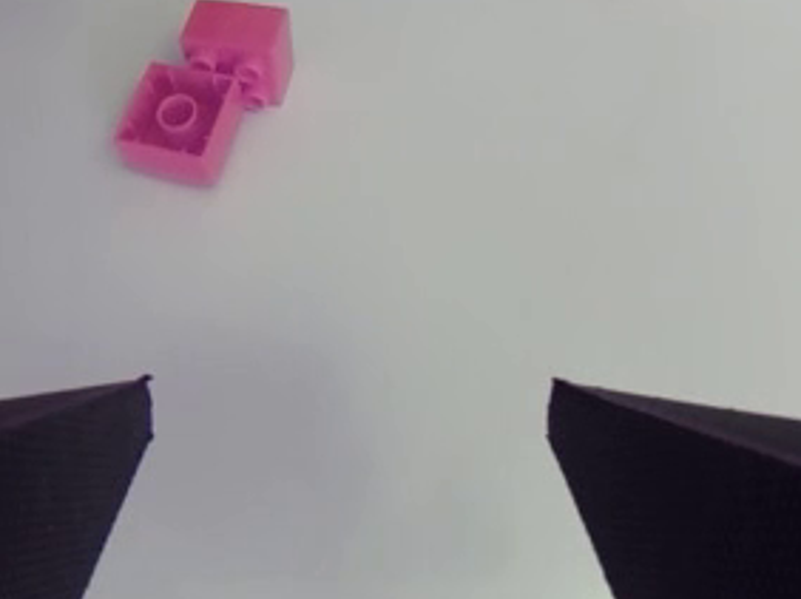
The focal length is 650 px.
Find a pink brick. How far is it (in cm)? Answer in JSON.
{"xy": [177, 126], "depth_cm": 20.3}
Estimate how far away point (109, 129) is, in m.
0.22
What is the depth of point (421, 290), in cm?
19.8
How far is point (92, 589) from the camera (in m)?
0.16
